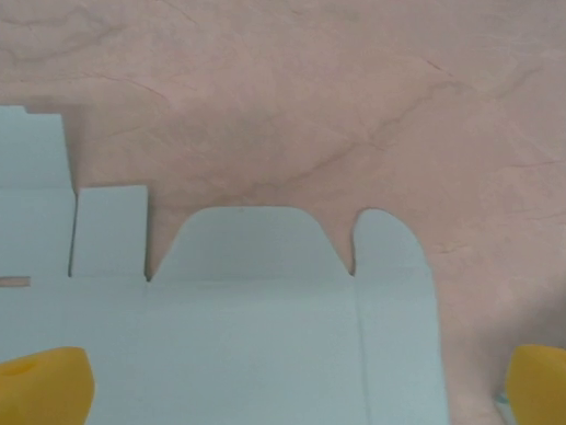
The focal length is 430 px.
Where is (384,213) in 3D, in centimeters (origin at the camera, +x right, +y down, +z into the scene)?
(5.5, 0.0, 22.9)

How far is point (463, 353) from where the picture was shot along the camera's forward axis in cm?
21.1

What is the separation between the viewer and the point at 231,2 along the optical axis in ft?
0.869

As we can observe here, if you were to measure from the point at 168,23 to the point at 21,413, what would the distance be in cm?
23.8

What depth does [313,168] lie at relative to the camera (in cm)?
23.6

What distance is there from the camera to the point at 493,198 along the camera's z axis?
235 millimetres

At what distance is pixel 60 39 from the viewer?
0.252 metres

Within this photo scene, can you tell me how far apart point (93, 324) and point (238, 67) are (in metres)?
0.159

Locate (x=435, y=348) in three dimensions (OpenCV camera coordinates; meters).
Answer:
(0.075, 0.067, 0.211)

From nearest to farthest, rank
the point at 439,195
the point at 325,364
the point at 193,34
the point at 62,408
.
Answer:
the point at 62,408, the point at 325,364, the point at 439,195, the point at 193,34

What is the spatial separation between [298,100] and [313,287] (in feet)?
0.352

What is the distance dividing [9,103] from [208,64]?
0.366 ft

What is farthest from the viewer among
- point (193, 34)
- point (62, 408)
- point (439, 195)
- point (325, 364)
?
point (193, 34)

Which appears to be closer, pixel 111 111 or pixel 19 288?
pixel 19 288

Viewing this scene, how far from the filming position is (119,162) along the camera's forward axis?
0.232m

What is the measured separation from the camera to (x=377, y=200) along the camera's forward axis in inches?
9.13

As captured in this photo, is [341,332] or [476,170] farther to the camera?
[476,170]

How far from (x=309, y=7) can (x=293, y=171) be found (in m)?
0.112

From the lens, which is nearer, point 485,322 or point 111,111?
point 485,322

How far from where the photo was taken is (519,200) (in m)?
0.236

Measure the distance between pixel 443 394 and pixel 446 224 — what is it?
86mm

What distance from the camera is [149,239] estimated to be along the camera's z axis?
22.1 centimetres

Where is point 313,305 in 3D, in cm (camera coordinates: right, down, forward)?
(1.5, 4.6, 21.4)
